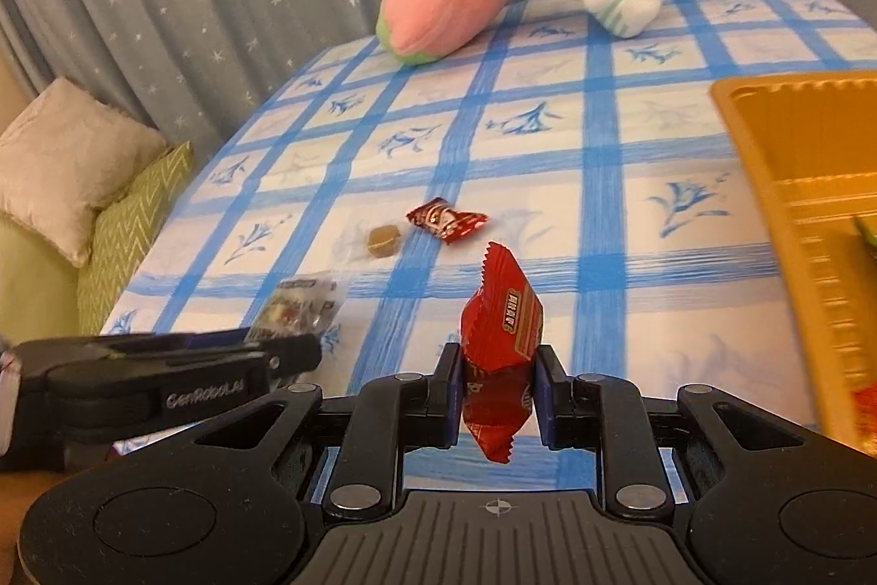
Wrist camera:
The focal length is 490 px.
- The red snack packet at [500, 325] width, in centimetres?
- Approximately 2.1 cm.
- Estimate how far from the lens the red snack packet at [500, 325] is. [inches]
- Approximately 5.0 in.
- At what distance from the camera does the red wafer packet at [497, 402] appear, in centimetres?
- Approximately 12.8 cm.
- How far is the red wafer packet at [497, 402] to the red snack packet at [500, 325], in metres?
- Approximately 0.021 m.
